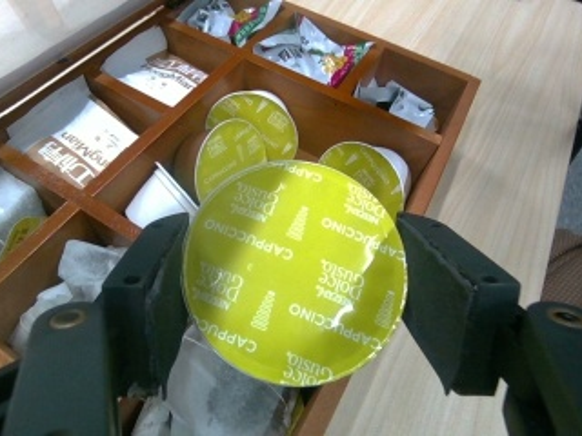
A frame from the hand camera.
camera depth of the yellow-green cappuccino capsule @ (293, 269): 3.2 in
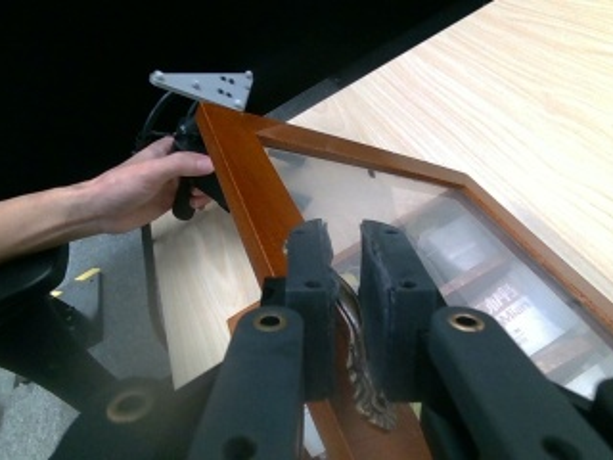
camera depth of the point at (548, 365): 8.6 in
